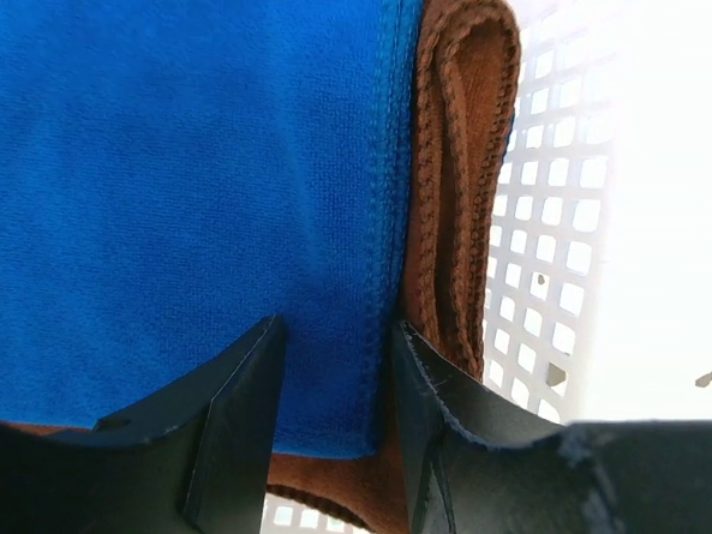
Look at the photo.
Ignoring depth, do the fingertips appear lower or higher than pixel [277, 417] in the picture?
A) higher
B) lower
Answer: A
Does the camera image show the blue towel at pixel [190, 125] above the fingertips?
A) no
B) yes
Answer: B
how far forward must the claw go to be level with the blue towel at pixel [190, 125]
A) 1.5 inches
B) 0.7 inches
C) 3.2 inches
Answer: A
